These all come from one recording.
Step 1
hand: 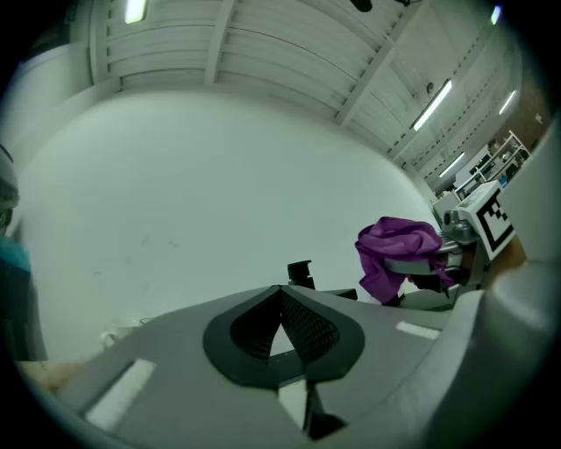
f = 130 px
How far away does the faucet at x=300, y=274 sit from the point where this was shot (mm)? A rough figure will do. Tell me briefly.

The depth is 242 millimeters.

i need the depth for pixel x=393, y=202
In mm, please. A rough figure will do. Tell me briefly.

Estimated at 897 millimeters.

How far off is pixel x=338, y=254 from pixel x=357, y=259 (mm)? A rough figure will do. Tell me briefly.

Roughly 91 millimeters.

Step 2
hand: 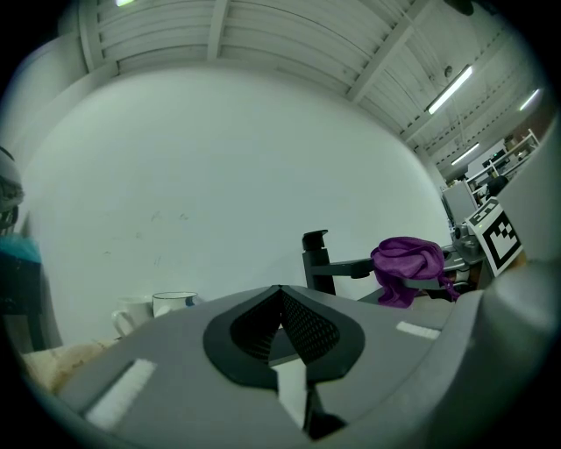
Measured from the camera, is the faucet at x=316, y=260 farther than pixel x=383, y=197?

No.

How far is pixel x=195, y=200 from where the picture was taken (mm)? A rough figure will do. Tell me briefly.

Somewhere near 279 millimeters.

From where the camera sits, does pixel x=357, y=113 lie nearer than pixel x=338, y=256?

No.

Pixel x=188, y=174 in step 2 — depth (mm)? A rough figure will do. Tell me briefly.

About 293 millimeters.

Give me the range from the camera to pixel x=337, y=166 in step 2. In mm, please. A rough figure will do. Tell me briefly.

519 millimeters.

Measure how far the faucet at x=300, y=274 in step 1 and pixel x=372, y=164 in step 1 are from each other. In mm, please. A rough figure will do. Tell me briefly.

1579 millimeters or so.

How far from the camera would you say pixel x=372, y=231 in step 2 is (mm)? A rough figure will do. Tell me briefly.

Somewhere near 447 millimeters.

